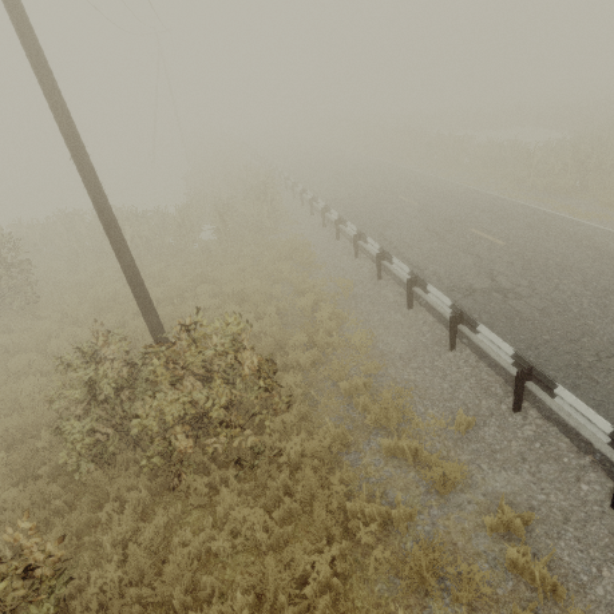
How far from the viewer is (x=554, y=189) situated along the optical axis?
18.4 meters

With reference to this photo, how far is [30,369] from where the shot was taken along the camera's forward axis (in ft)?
33.9

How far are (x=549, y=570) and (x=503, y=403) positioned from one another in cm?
291

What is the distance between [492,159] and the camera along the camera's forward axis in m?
25.4

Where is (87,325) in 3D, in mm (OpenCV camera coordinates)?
(-6297, 492, 12244)

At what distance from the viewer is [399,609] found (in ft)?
15.8

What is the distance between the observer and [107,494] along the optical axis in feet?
23.2

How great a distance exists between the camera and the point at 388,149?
33.5 metres

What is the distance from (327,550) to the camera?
19.0ft

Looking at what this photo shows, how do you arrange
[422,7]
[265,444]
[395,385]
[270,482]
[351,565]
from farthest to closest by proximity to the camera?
[422,7], [395,385], [265,444], [270,482], [351,565]

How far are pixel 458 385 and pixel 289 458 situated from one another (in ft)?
11.5

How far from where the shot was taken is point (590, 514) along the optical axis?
232 inches

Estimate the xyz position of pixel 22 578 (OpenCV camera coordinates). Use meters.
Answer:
(-2.91, 2.74, 4.51)

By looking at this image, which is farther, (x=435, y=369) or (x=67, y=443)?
(x=435, y=369)

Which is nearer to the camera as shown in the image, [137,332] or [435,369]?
[435,369]

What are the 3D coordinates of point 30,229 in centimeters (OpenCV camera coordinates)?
(-1254, -357, 1900)

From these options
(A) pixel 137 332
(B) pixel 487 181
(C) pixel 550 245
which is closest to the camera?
(A) pixel 137 332

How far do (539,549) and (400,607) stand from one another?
1894mm

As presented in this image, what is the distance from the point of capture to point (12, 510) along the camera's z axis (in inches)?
277

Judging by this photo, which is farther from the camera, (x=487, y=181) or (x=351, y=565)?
(x=487, y=181)
